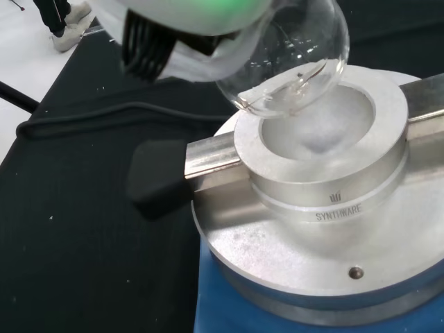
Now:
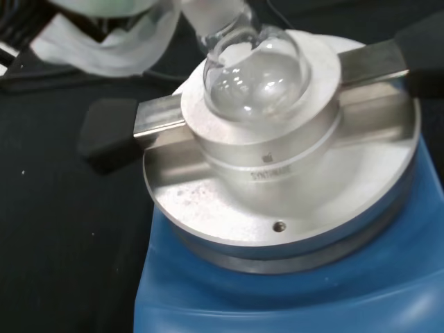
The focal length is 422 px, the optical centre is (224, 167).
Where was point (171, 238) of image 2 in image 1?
[223, 286]
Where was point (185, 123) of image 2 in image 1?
[241, 162]
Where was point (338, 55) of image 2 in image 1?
[401, 87]
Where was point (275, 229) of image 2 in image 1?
[351, 275]
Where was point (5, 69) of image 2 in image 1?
[30, 114]
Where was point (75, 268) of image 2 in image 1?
[111, 319]
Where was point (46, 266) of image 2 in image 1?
[80, 318]
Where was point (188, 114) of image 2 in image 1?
[244, 153]
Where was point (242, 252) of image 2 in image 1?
[313, 301]
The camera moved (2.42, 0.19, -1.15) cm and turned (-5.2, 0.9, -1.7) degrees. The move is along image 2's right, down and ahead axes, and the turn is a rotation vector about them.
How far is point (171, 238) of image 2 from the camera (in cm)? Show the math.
Same point in image 1: (223, 286)
Lens distortion: small
With the camera's turn undone = (223, 286) rotated by (5.2, -0.9, 1.7) degrees = (214, 245)
Shift in x = 214 - 171 = 43 px
Pixels from centre = 214 - 224 = -10 px
Depth = (focal length · move right - pixels from centre · move ahead) / shift = (422 · 2.42 - (-10) · (-1.15)) / 43 = (1021.24 - 11.5) / 43 = 1009.74 / 43 = 23.5 cm
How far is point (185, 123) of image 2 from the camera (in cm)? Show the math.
Same point in image 1: (241, 162)
Lens distortion: small
With the camera's turn undone = (241, 162) rotated by (5.2, -0.9, 1.7) degrees = (235, 124)
Shift in x = 235 - 185 = 50 px
Pixels from centre = 235 - 224 = 11 px
Depth = (focal length · move right - pixels from centre · move ahead) / shift = (422 · 2.42 - 11 · (-1.15)) / 50 = (1021.24 - (-12.65)) / 50 = 1033.89 / 50 = 20.7 cm
